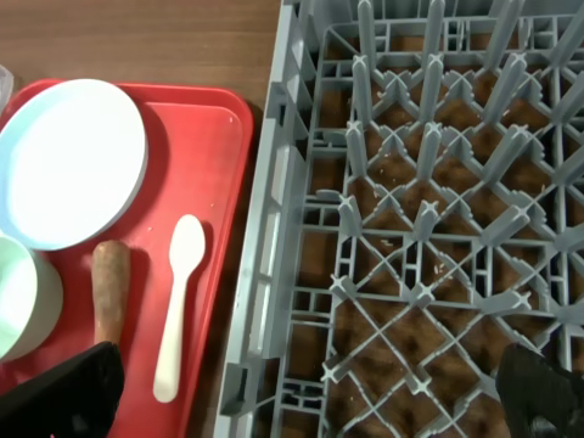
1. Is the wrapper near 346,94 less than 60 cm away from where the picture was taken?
Not in the image.
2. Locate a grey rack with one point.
472,219
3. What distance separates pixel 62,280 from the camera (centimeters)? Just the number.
39.1
